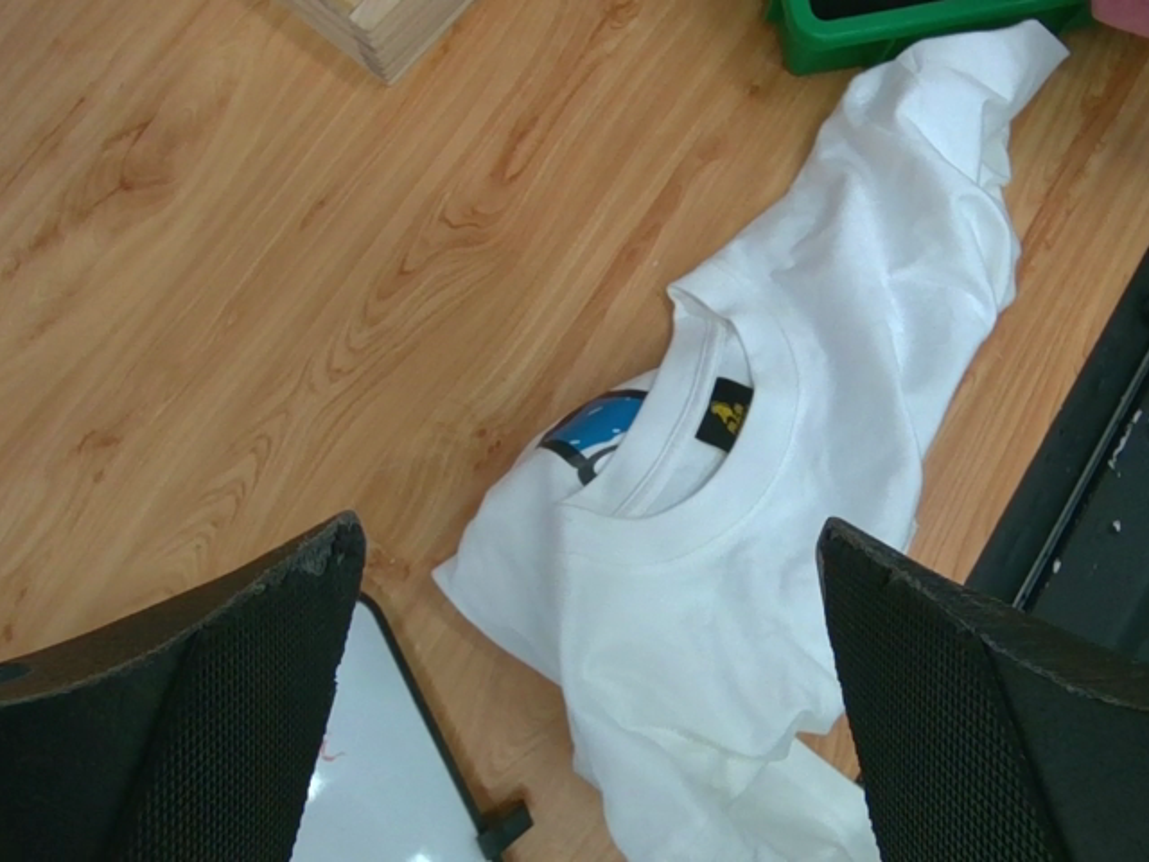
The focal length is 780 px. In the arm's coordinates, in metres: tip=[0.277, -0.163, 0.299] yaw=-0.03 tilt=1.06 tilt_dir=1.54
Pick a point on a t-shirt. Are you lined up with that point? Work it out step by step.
T-shirt: pixel (632, 566)
Where the gripper would land if lowered straight down: (593, 561)
Offset right in the picture ≈ 0.018 m
Offset up in the picture ≈ -0.002 m
Picture right, in the arm's axes = (cos(yaw), sin(yaw)) = (cos(-0.03), sin(-0.03)) = (1.000, -0.030)
Picture up, in the arm's axes = (-sin(yaw), cos(yaw)) = (0.030, 1.000)
Move = offset right × picture right + offset up × picture up = 0.018 × (1.000, -0.030) + (-0.002) × (0.030, 1.000) = (0.018, -0.003) m
Goal = tip + move = (0.277, -0.163) + (0.018, -0.003) = (0.295, -0.166) m
Distance to move = √(0.018² + (-0.003)²) = 0.018 m
Lined up (within 0.02 m)? 0.018 < 0.02, so yes
